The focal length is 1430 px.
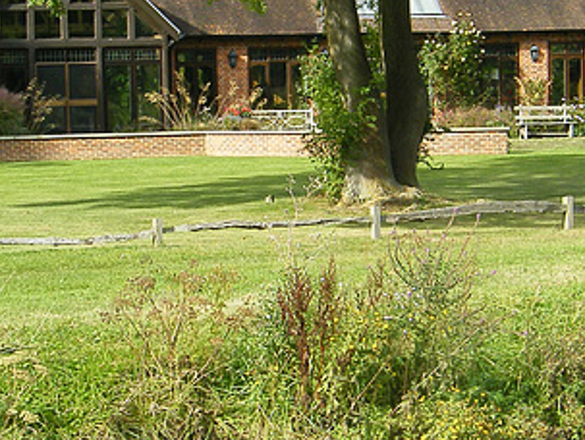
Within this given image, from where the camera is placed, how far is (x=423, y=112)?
21.0m

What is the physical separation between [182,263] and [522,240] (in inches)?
170

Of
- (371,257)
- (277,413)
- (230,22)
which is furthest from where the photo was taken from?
(230,22)

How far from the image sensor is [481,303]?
11852mm

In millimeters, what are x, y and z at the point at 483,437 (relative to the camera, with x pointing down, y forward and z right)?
(1469, 9595, 1293)

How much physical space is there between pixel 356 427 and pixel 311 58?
75.1ft

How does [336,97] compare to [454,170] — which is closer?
[336,97]

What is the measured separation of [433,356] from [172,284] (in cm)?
274

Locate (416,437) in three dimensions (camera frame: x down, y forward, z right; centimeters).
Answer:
(148, 971, 84)

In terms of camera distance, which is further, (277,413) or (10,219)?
(10,219)

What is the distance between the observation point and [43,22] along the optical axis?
3706 cm

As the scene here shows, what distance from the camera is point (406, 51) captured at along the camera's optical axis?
20.6m

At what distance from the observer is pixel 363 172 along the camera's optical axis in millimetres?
20157

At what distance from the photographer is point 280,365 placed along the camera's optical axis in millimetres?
10178

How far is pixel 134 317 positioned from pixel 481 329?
2.61 meters

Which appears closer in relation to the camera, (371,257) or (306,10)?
(371,257)

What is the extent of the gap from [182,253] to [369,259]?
2.08 m

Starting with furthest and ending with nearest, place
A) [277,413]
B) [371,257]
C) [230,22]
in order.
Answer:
[230,22] > [371,257] > [277,413]

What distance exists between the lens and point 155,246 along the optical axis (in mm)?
16113

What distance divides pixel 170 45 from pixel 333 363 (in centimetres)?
2864

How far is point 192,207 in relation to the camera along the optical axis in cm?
2112

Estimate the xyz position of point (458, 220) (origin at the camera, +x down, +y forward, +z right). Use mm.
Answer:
(13, 18274, 2135)

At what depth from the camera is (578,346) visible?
10700 millimetres
